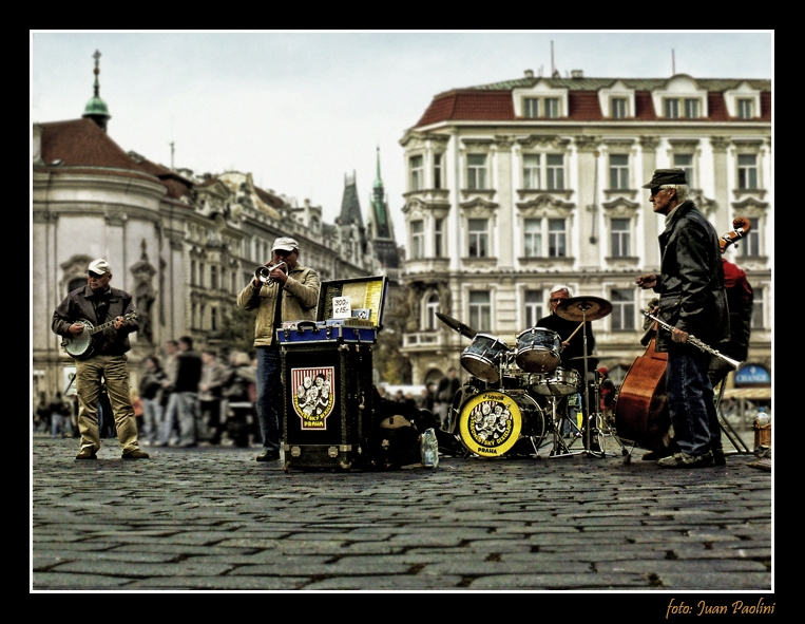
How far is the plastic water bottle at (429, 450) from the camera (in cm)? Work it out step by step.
Edges: (428, 428), (430, 467)
True size ≈ 27.5 cm
Size in the image = √((430 − 428)² + (467 − 428)²) = 39 px
Focal length ≈ 1270 px
Distance = focal length × true size ÷ size in the image = 1270 × 27.5 ÷ 39 = 895.5 cm
